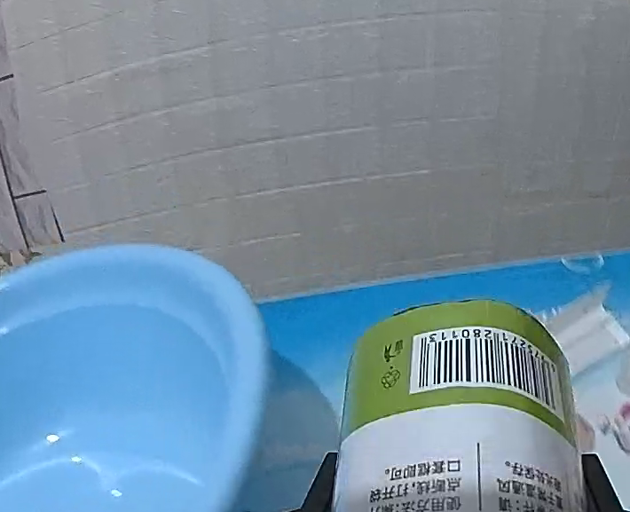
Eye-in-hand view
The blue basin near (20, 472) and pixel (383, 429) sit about 28.8cm from each other.
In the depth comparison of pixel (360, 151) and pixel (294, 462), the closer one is pixel (294, 462).
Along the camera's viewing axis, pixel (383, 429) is 8.4cm out.
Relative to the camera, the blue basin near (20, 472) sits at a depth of 27.6cm.
